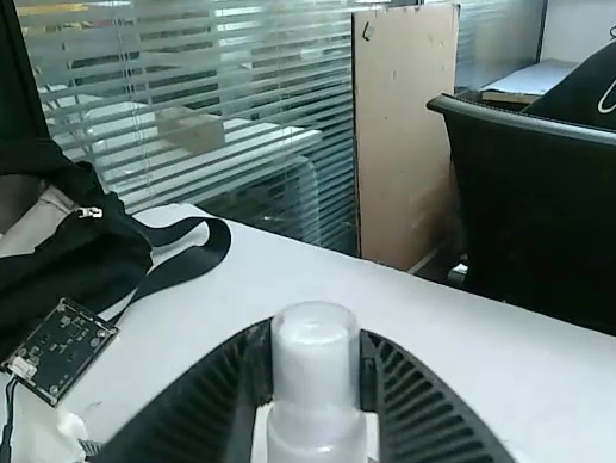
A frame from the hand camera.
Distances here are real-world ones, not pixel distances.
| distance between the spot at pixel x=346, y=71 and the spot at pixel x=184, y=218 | 0.8 m |
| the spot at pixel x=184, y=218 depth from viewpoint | 0.7 m |
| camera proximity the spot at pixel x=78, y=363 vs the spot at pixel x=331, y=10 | the spot at pixel x=78, y=363 |
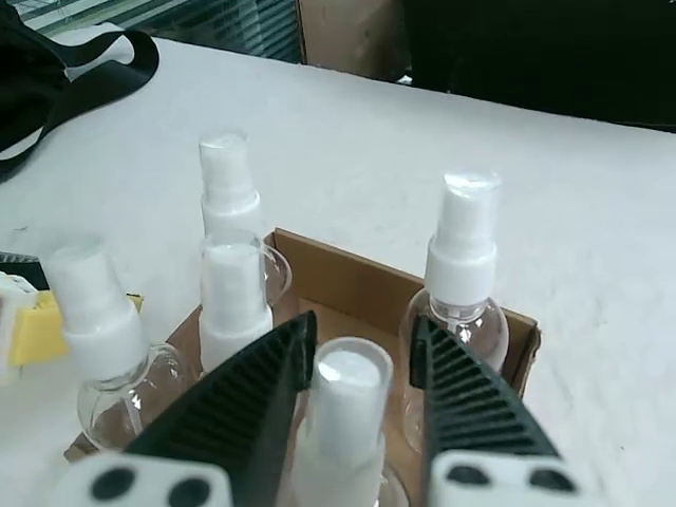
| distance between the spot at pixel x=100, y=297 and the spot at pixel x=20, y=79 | 0.5 m |
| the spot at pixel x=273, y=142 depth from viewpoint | 0.4 m |
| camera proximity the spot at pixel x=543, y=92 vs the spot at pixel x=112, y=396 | the spot at pixel x=112, y=396 |
